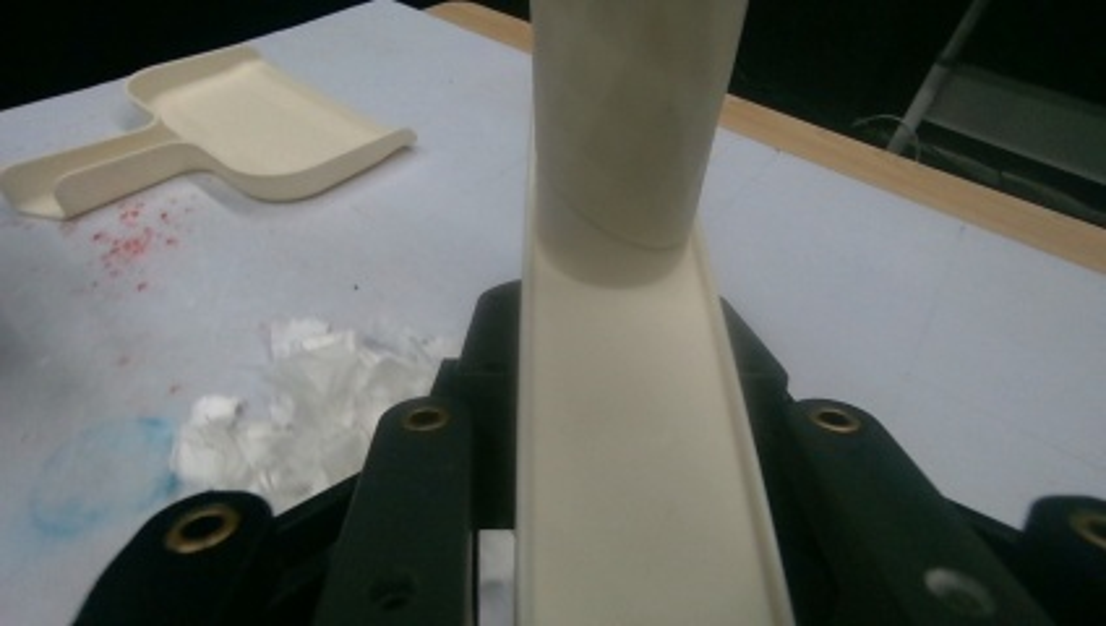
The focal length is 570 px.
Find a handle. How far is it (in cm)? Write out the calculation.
Pixel: (71, 181)
Endpoints: (92, 144), (109, 199)
Span in pixels = sqrt((109 - 92)**2 + (199 - 144)**2) = 58 px
Actual span ~ 3.0 cm
Distance = focal length * actual span / span in pixels = 570 * 3.0 / 58 = 29.5 cm
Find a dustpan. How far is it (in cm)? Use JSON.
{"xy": [243, 123], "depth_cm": 35.7}
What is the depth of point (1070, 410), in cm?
24.4
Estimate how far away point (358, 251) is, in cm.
28.4
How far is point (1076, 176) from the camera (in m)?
1.279
